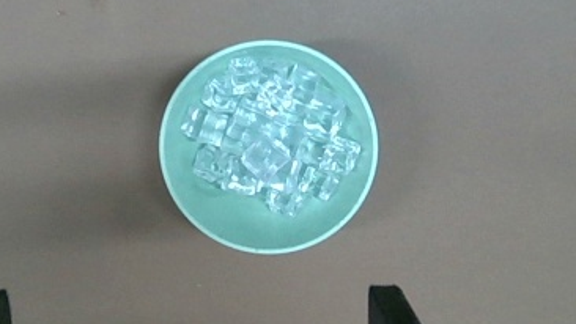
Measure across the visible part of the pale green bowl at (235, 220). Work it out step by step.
Real span ≈ 13.5 cm
Edges: (159, 147), (376, 147)
Span in the image = 376 − 159 = 217 px
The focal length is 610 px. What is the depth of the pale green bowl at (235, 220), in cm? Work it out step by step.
Depth = focal length × real span ÷ span in the image = 610 × 13.5 ÷ 217 = 37.9 cm
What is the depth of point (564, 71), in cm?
41.3
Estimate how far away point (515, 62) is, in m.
0.41
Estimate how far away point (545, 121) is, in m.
0.42
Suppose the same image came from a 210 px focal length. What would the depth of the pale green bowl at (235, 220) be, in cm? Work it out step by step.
Depth = focal length × real span ÷ span in the image = 210 × 13.5 ÷ 217 = 13.1 cm
